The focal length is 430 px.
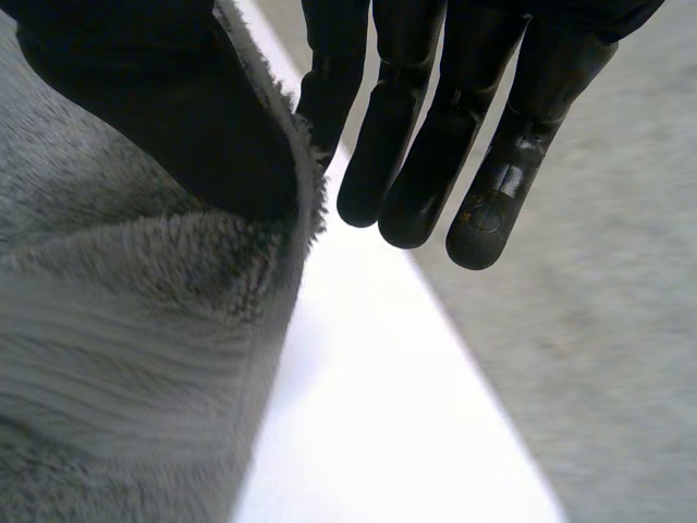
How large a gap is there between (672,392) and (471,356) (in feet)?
0.81

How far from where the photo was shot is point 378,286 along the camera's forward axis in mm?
587

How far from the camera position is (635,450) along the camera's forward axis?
54.9 centimetres

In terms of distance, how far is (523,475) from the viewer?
0.57 m

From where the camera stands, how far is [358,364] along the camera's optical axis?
50.0 cm

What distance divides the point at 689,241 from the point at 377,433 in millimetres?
419

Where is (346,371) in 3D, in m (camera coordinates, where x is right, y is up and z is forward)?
(0.002, -0.127, 0.484)

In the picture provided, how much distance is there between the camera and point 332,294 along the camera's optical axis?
1.718 feet

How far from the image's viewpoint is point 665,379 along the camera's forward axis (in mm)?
521

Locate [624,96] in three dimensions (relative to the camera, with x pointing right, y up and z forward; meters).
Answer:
(0.331, 0.191, 0.502)

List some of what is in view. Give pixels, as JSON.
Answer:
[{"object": "towel", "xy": [121, 349]}]

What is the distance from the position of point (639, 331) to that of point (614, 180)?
0.19m

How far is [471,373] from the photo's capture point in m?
0.63

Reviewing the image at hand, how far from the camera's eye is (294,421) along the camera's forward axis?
41.3 cm

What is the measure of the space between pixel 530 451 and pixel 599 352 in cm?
18.3
